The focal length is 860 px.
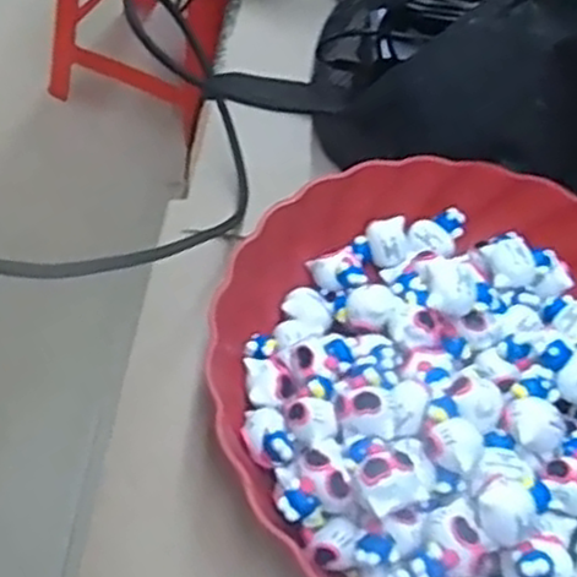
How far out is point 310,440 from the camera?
370mm

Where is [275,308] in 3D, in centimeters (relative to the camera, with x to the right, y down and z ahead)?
(-0.8, 0.9, 43.5)

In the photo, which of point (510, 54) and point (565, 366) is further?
point (510, 54)

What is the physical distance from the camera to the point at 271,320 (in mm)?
431

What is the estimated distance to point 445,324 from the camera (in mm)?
422

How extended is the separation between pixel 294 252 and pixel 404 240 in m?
0.06

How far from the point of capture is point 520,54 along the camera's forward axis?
18.17 inches

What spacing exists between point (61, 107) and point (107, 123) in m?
0.10

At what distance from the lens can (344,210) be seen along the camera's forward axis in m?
0.46

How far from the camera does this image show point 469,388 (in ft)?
1.25

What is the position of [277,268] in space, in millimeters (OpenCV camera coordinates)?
(-6, -11, 440)

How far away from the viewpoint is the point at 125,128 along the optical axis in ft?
4.86

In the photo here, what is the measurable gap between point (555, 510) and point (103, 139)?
1245 millimetres

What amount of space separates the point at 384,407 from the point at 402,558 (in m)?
0.06

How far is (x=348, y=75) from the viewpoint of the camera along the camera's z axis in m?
0.56

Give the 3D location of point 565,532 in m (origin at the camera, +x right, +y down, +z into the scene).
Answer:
(0.110, 0.096, 0.377)

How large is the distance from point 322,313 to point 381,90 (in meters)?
0.13

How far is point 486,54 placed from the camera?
0.47m

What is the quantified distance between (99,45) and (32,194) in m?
0.36
